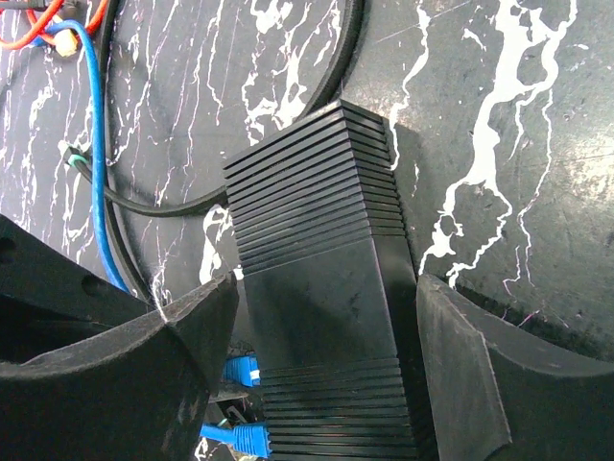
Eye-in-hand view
The distance from the gripper fingertips to the blue plug at (247, 437) is what? A rough figure will do.
=> 8 cm
For this frame, decide whether the end effector is aligned with the black ribbed switch at (315, 206) to within 3 cm. True or false?
=> true
How far does the camera sit from the black ribbed switch at (315, 206)? A rough figure will do.
=> 15 cm
